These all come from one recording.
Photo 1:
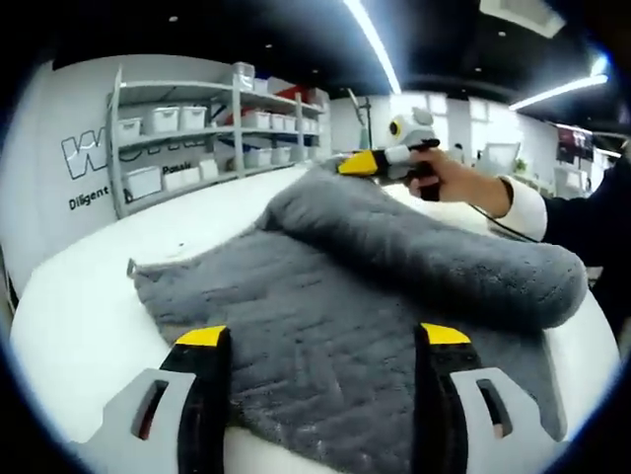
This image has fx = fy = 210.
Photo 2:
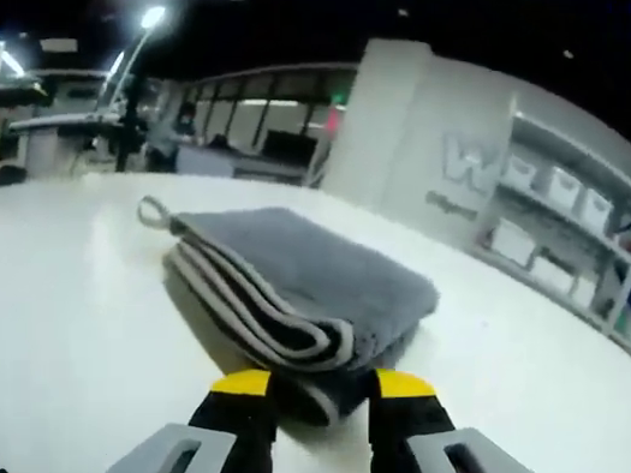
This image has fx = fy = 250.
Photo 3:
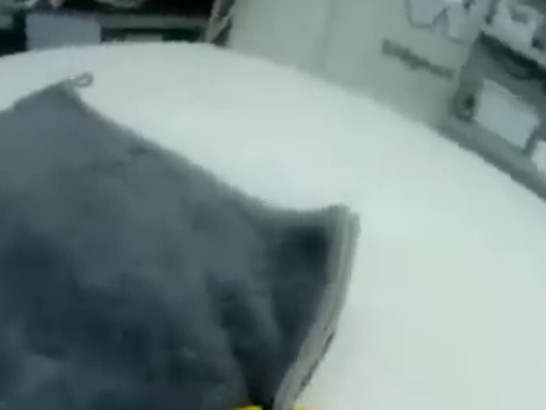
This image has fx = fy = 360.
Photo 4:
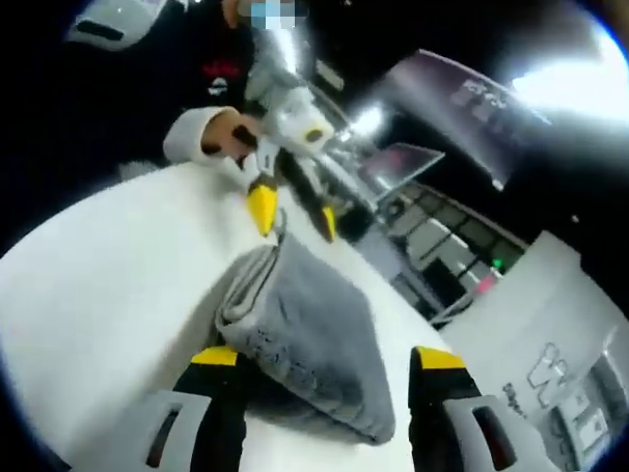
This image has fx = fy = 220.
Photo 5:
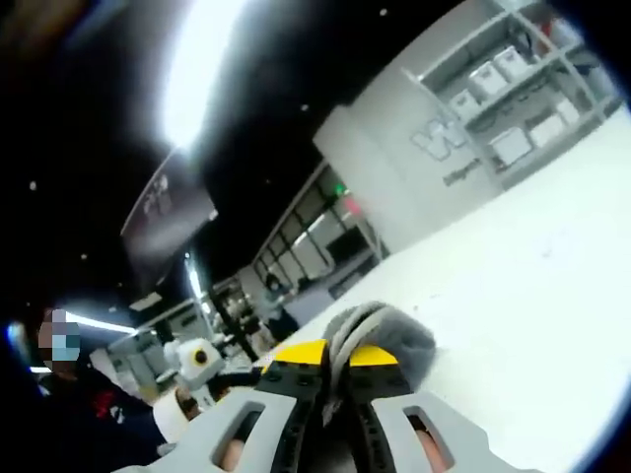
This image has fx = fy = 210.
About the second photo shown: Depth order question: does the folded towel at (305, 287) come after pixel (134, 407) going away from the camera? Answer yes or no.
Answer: Yes
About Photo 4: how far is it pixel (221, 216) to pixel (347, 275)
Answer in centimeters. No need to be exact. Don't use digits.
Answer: Twenty-eight centimetres
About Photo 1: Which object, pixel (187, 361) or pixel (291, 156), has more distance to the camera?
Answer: Pixel (291, 156)
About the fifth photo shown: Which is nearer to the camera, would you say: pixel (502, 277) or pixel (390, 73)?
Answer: Pixel (502, 277)
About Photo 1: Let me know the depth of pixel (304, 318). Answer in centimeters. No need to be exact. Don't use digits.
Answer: Thirteen centimetres
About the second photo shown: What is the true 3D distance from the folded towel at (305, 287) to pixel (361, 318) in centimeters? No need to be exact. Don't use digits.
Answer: Three centimetres
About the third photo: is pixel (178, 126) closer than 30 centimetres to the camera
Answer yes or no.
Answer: No
